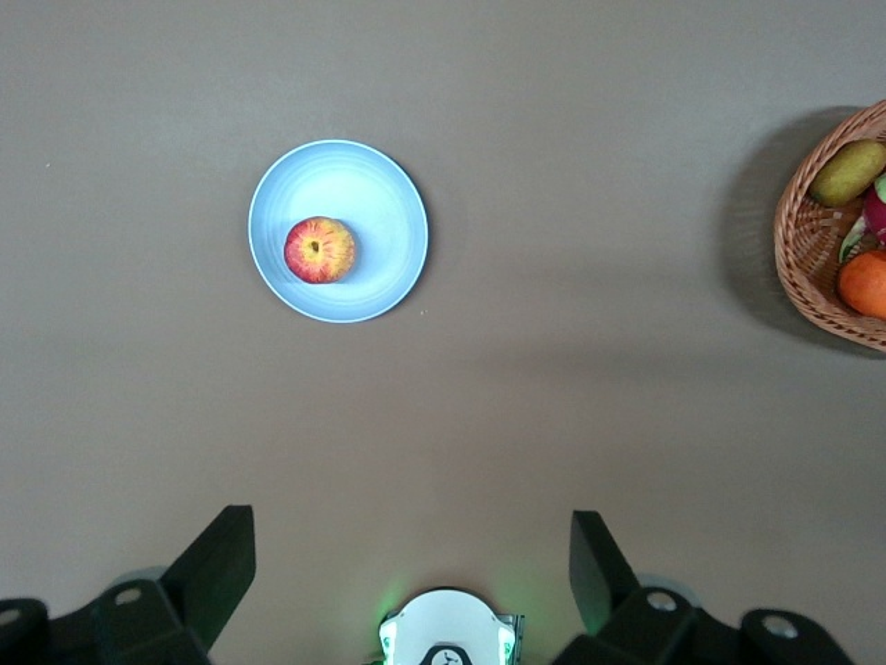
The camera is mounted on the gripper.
The blue plate at pixel (x=342, y=180) or the apple at pixel (x=321, y=248): which is more compact in the real world?
=> apple
Would a person carrying the basket at pixel (x=810, y=229) over to the blue plate at pixel (x=342, y=180) have to move it toward the right or the left side of the photo?
=> left
Across the image, toward the apple at pixel (x=321, y=248), which way does the basket at pixel (x=810, y=229) need to go? Left or right?
=> left
